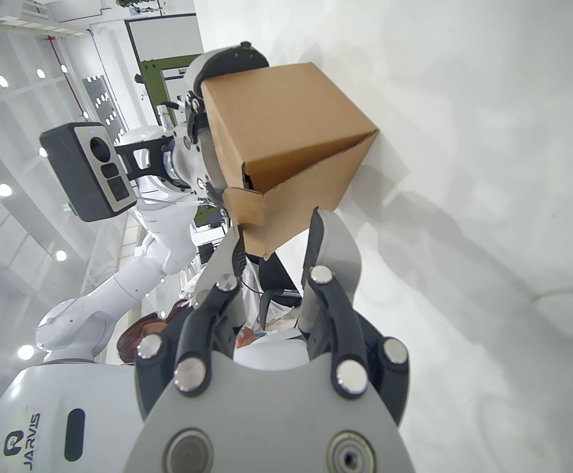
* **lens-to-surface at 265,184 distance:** 11.1 centimetres
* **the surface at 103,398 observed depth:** 31.5 centimetres
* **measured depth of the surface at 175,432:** 4.4 centimetres
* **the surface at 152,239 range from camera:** 50.3 centimetres
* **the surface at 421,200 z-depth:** 10.4 centimetres
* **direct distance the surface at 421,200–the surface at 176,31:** 172.5 centimetres
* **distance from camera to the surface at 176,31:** 119.3 centimetres
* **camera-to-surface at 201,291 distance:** 8.9 centimetres
